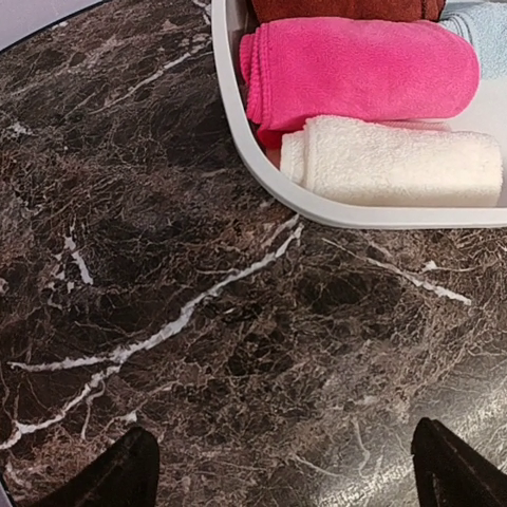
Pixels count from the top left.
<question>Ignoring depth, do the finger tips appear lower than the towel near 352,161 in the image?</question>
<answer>Yes.</answer>
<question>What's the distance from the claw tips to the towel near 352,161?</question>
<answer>Approximately 13.8 cm.</answer>
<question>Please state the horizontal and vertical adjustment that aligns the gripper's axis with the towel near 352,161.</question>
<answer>Right 3.4 cm, then up 5.8 cm.</answer>
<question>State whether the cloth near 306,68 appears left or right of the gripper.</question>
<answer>Right.</answer>
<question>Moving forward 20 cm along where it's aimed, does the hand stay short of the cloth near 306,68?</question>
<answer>No.</answer>
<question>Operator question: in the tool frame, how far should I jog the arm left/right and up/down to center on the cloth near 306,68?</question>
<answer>Right 1.2 cm, then up 10.7 cm.</answer>
